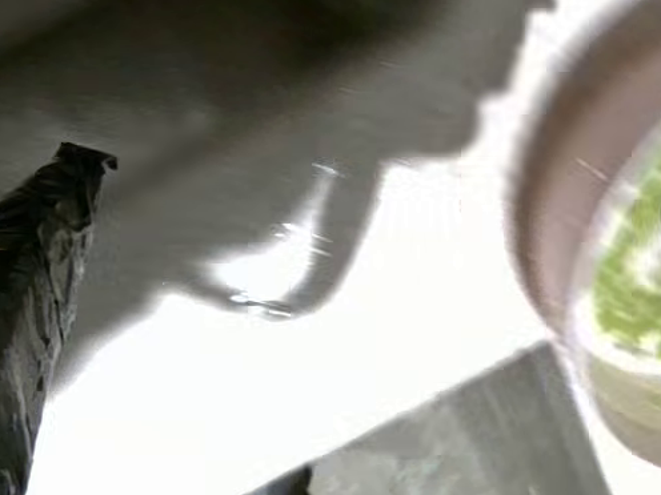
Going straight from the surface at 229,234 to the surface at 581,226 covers 3.8 in.
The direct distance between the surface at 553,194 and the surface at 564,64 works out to 1.4 in.
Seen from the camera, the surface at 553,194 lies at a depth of 9.8 in.
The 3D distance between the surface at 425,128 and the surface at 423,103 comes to 0.3 in.
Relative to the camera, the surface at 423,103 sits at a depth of 9.1 in.
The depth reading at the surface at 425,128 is 9.2 in.
